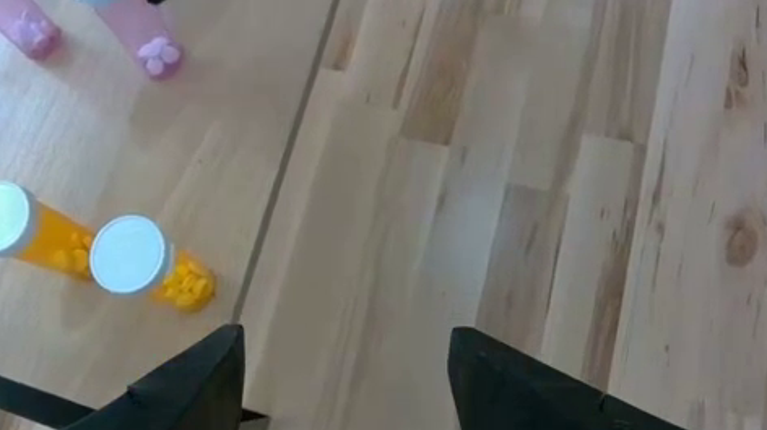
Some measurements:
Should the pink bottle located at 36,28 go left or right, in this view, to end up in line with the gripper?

right

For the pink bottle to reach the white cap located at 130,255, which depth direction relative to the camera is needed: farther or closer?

closer

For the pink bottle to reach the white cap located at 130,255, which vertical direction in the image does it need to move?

down

